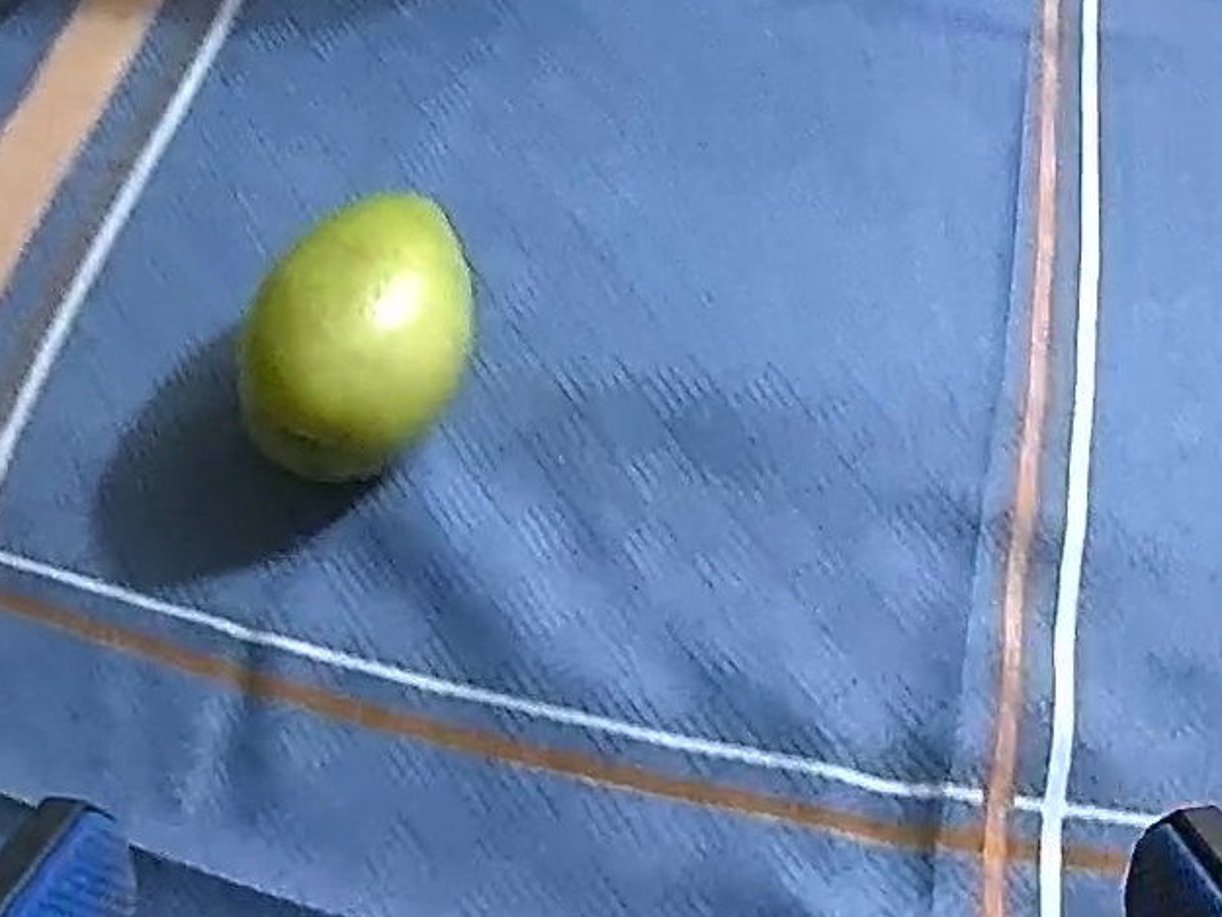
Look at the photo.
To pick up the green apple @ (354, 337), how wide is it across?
Approximately 3.9 cm.
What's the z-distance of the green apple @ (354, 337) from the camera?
Approximately 18.9 cm.
